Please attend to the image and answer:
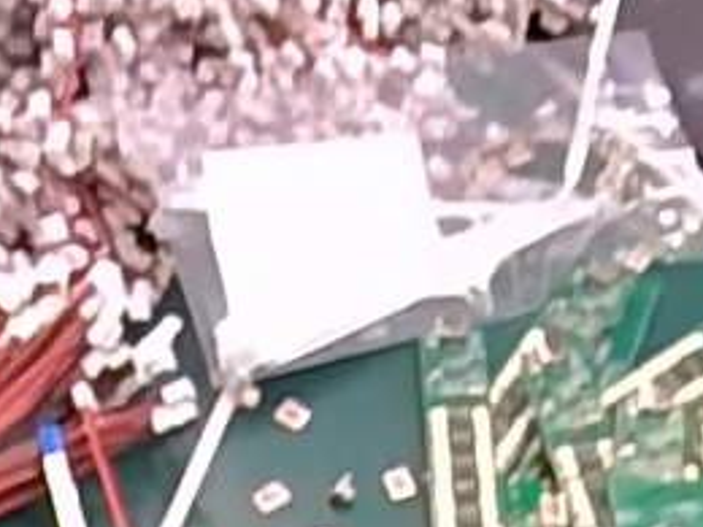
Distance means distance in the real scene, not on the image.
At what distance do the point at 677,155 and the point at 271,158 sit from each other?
11.9cm

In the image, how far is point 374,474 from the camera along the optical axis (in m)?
0.410

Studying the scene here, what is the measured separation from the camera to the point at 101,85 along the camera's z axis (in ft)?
1.415

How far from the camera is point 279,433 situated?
1.378ft

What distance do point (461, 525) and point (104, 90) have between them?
0.485 ft

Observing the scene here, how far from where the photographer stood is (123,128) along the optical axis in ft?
1.426

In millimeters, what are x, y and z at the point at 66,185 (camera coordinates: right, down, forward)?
(-76, -21, 439)

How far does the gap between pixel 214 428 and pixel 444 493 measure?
63 millimetres

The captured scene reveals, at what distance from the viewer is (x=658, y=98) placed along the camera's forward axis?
486 millimetres

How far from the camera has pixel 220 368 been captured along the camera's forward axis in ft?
1.362

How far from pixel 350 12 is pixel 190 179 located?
69 mm

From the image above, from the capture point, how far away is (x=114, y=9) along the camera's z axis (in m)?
0.403

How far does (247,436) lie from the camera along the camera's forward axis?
42.0 cm

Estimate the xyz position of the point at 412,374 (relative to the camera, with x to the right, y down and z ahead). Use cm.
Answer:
(1.6, 2.9, 42.8)

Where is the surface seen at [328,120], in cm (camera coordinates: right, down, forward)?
(-0.6, -3.9, 45.3)

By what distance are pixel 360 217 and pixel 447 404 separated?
0.063 meters

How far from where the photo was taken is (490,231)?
0.464m

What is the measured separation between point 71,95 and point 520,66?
143 mm
